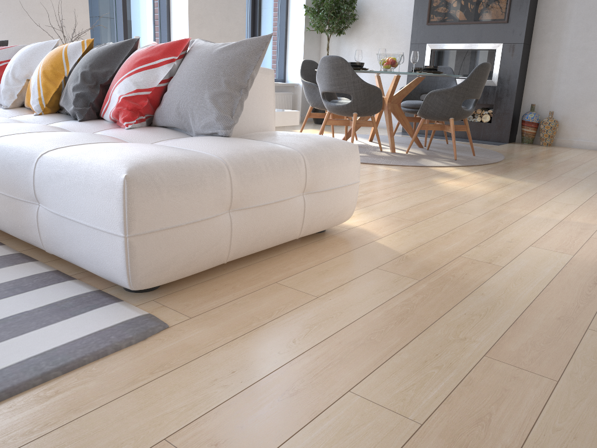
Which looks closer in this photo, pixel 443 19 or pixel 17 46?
pixel 17 46

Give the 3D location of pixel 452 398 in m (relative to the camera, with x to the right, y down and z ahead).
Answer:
(0.35, 0.39, 1.17)

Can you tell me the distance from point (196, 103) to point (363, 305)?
110cm

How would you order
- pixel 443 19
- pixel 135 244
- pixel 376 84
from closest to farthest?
pixel 135 244, pixel 376 84, pixel 443 19

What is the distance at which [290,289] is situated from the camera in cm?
173

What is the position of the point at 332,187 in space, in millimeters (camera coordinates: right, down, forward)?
(142, -154, 2187)

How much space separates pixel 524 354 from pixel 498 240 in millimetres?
1104

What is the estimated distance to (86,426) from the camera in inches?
40.2

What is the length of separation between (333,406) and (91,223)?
0.88 meters

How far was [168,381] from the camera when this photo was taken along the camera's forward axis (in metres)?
1.18

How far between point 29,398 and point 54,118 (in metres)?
1.89

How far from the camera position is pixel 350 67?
15.2ft

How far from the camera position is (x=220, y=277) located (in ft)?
5.90

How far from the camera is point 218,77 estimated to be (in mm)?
2114

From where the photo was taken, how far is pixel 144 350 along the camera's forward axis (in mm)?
1309

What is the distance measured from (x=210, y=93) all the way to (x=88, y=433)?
1447 millimetres

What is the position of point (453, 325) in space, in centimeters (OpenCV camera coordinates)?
(46, 30, 152)

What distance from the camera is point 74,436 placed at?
0.99 meters

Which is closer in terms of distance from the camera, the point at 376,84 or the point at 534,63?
the point at 376,84

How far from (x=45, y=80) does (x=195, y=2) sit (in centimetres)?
404

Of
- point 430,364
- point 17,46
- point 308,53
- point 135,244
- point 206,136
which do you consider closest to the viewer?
point 430,364

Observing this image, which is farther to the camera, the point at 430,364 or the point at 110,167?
the point at 110,167

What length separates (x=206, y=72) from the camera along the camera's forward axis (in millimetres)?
2133
